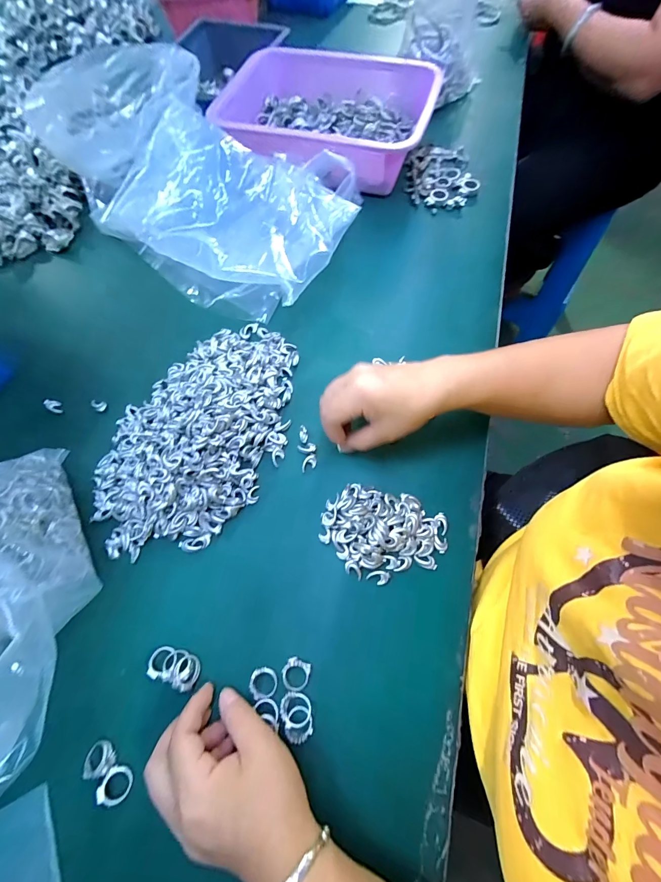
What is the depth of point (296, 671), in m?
0.277
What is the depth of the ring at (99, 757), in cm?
26.0
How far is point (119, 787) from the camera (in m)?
0.252
